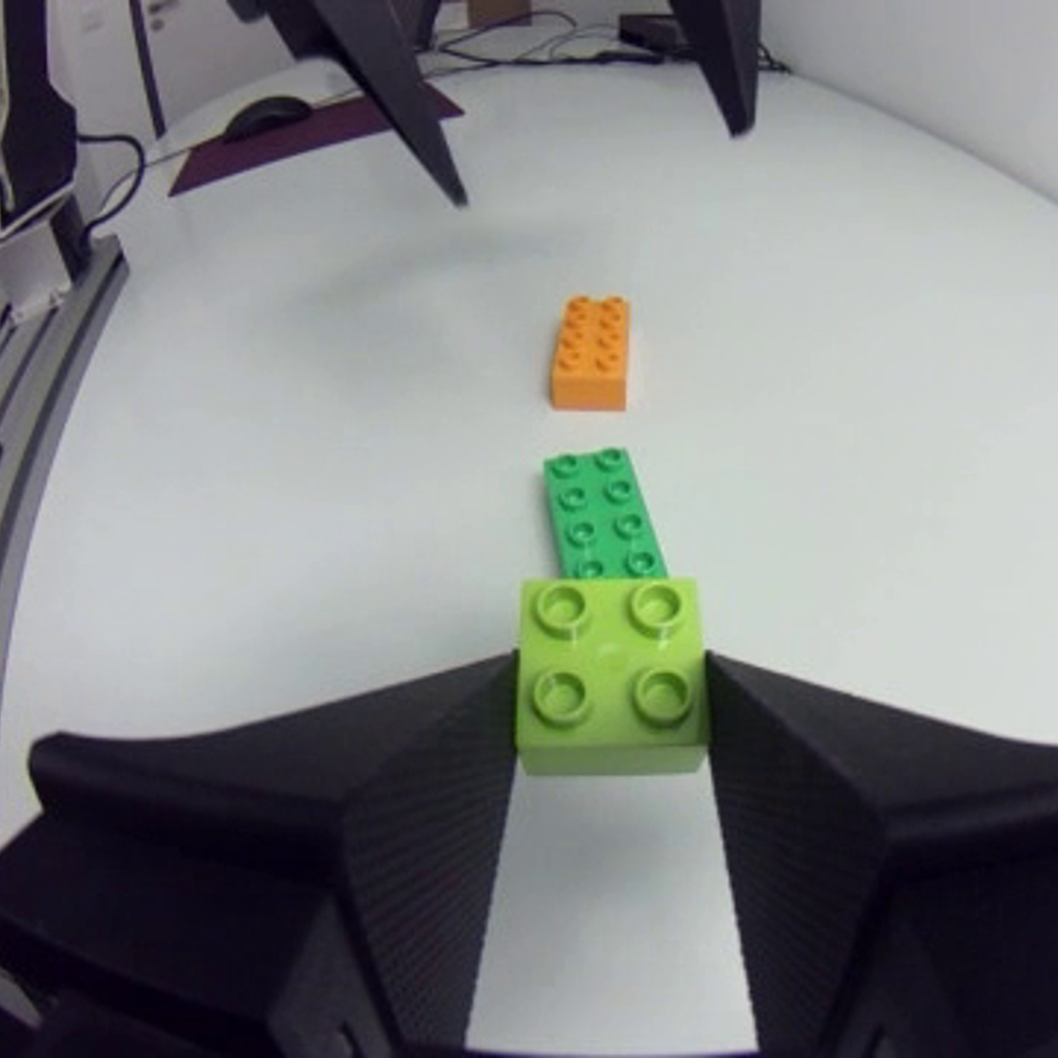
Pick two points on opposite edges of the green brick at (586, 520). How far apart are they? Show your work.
True size ≈ 3.1 cm
Edge pixels: (554, 526), (644, 510)
Apparent size = √((644 − 554)² + (526 − 510)²) = 91 px
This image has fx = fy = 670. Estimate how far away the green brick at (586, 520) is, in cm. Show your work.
Depth = focal length × true size / apparent size = 670 × 3.1 / 91 = 22.8 cm
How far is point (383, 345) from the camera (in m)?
0.33
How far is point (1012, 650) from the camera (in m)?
0.21
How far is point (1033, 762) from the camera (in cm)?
4.6
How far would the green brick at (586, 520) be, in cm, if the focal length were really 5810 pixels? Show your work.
Depth = focal length × true size / apparent size = 5810 × 3.1 / 91 = 197.9 cm
